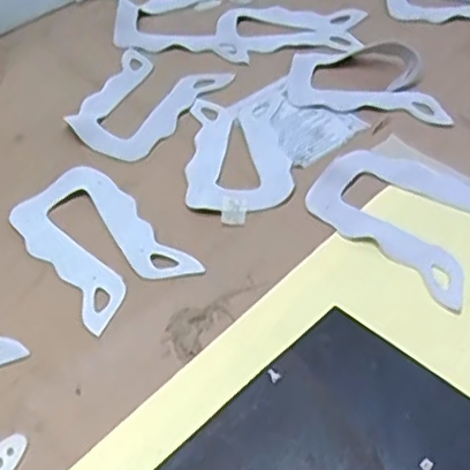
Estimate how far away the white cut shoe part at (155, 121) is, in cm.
54.9
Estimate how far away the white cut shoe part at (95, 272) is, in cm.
45.3
